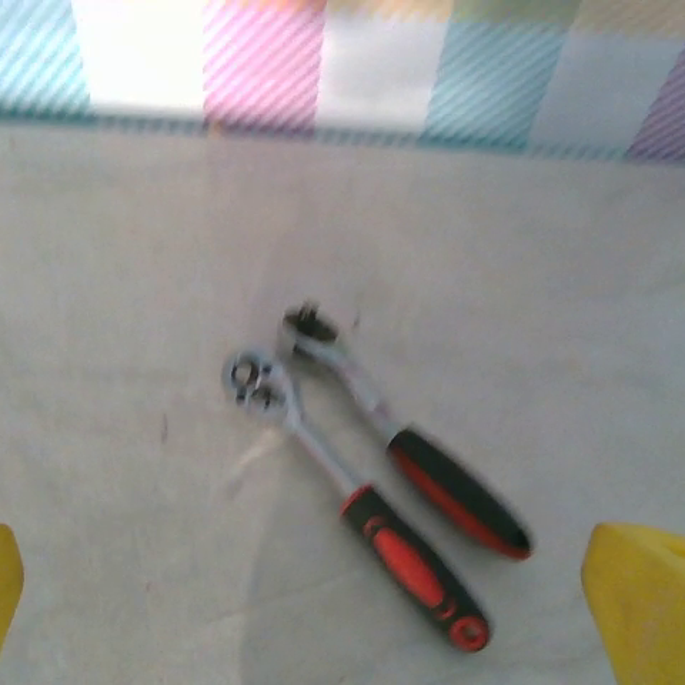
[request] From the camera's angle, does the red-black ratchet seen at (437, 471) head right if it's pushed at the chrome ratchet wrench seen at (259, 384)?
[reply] no
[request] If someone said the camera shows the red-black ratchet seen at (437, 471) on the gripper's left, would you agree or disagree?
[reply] disagree
